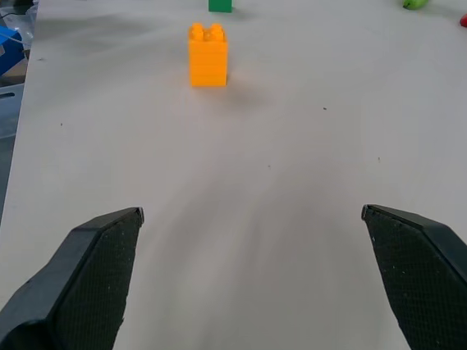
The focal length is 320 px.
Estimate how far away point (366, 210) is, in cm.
10.7
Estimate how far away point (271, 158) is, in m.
0.212
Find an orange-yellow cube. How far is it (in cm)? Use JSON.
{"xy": [207, 43], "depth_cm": 25.2}
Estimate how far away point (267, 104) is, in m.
0.263
